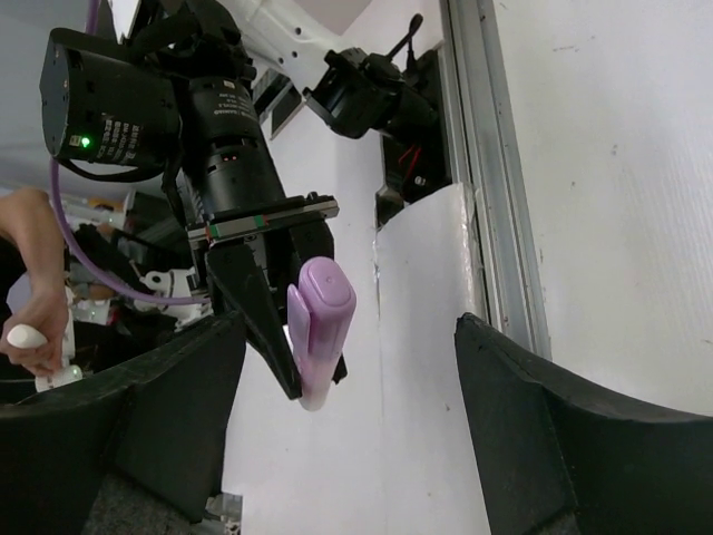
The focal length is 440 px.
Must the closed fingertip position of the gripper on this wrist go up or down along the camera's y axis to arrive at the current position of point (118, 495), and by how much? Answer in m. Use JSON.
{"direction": "down", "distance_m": 0.021}

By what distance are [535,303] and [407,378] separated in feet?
0.558

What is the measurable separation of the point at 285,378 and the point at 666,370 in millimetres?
265

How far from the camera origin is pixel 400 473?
1.519 feet

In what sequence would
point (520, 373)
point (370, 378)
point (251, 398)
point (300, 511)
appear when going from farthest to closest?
point (251, 398), point (300, 511), point (370, 378), point (520, 373)

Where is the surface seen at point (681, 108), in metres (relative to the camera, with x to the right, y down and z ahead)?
(0.236, -0.117, 0.324)

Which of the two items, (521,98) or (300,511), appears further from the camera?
(300,511)

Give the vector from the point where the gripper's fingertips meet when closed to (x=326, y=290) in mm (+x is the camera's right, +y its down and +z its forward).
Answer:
(-7, -11, -10)

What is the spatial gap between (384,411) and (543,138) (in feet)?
1.099

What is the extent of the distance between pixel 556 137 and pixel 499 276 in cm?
13.9

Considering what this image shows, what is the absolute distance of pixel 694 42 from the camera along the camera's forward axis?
0.326 metres

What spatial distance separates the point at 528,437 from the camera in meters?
0.082

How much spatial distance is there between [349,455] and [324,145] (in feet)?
1.611

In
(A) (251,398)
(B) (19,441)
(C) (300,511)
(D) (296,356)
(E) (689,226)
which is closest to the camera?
(B) (19,441)

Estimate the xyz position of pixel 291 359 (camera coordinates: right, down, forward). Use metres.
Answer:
(-0.033, 0.042, 0.194)

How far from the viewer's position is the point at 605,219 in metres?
0.351

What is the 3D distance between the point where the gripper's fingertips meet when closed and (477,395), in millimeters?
50

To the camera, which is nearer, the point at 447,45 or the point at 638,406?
the point at 638,406

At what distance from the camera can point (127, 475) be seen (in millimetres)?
77

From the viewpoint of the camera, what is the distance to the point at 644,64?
0.352 m

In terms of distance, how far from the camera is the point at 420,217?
51.4 centimetres

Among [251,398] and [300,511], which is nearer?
[300,511]

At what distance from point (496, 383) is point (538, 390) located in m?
0.021

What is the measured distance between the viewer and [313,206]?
23.7 centimetres

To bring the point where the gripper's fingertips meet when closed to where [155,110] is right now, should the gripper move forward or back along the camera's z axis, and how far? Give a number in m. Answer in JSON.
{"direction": "forward", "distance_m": 0.091}

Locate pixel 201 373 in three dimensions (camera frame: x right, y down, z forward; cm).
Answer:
(-4.2, 2.8, 11.0)

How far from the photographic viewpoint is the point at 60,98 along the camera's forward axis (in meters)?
0.219
